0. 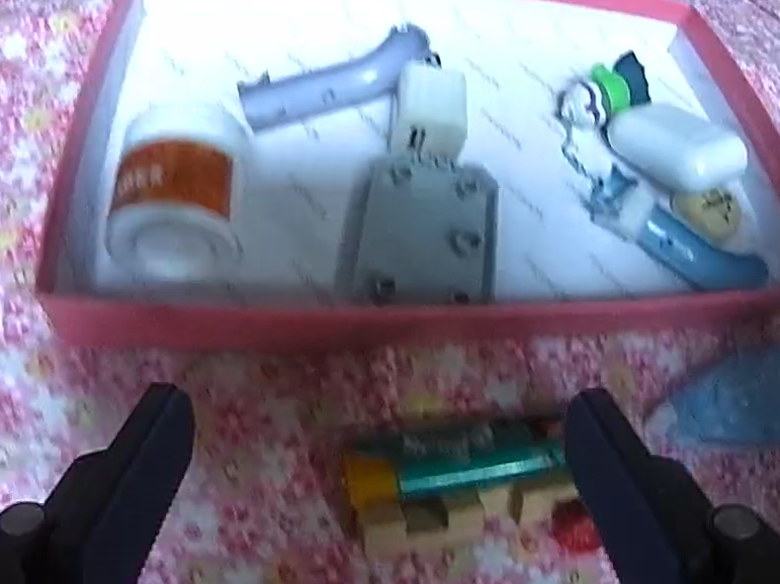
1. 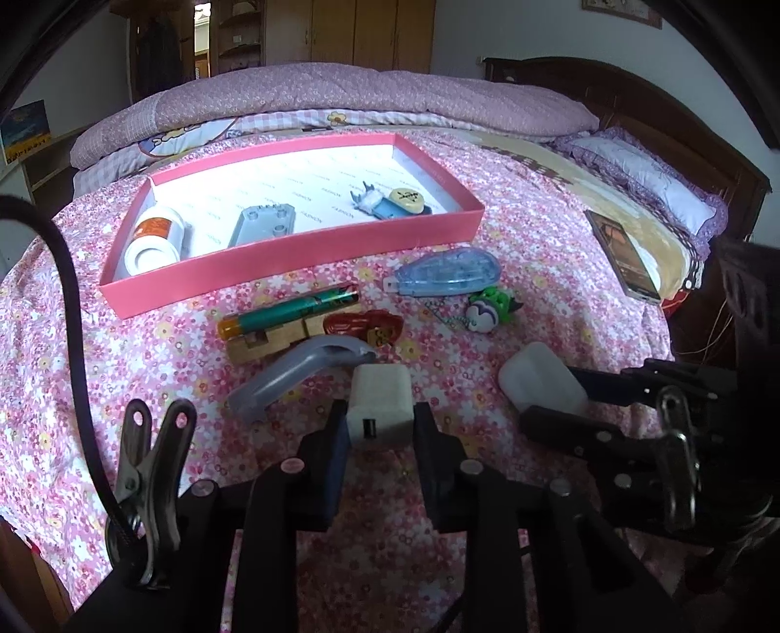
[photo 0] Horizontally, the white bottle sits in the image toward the right.
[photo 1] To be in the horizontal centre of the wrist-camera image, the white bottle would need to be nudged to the right.
